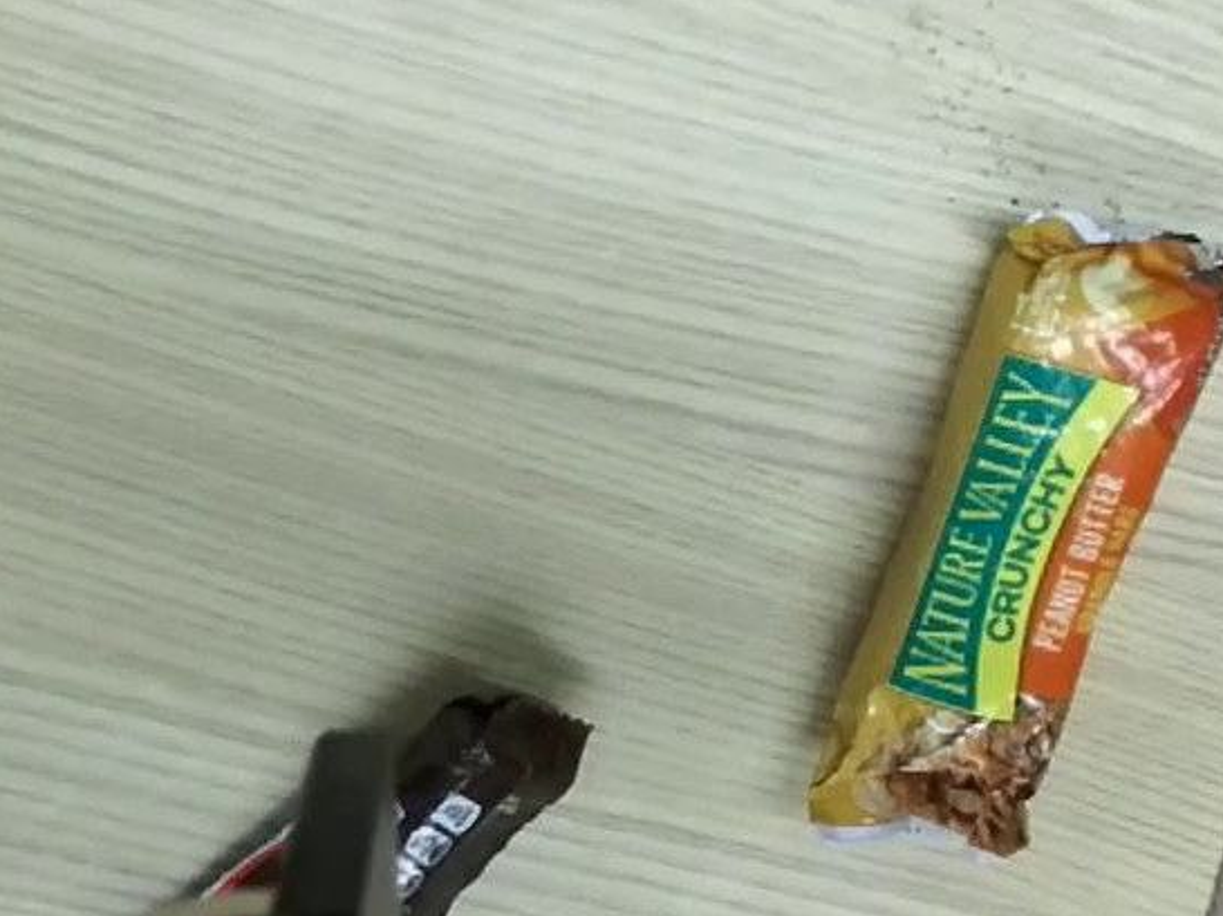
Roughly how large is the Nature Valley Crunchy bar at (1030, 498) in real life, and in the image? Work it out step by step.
Real size ≈ 12.2 cm
Opposite edges: (894, 833), (1138, 235)
Size in the image = √((1138 − 894)² + (833 − 235)²) = 646 px
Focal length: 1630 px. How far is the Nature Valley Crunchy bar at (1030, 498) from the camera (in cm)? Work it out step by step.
Distance = focal length × real size ÷ size in the image = 1630 × 12.2 ÷ 646 = 30.8 cm
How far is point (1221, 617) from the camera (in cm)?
33.4
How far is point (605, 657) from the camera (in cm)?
33.6
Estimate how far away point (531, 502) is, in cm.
32.6
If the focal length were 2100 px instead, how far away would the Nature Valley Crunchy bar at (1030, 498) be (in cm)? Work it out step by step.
Distance = focal length × real size ÷ size in the image = 2100 × 12.2 ÷ 646 = 39.7 cm
